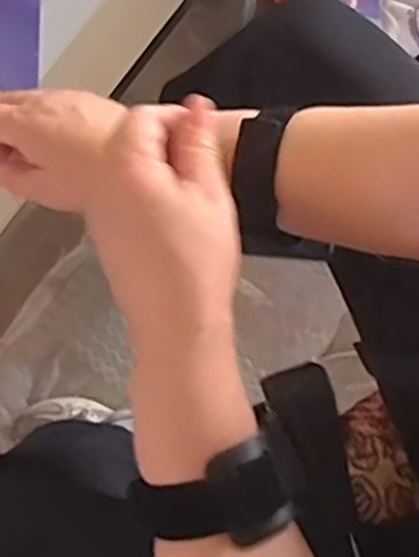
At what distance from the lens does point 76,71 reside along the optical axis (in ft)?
1.99

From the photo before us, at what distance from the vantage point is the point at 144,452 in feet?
1.06

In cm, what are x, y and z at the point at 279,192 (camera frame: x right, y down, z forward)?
(3.8, -4.7, 39.3)

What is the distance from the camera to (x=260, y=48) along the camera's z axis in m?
0.59

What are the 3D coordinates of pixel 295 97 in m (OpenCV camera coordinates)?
(0.069, -0.146, 0.575)

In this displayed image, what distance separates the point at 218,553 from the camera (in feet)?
1.01

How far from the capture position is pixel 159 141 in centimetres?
34.6

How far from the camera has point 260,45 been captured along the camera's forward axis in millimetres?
594

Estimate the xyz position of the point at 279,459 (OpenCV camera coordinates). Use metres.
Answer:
(0.030, 0.077, 0.341)

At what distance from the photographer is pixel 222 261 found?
0.33 meters

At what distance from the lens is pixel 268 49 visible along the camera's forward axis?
59.0 cm

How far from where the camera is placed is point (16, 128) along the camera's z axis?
424 mm
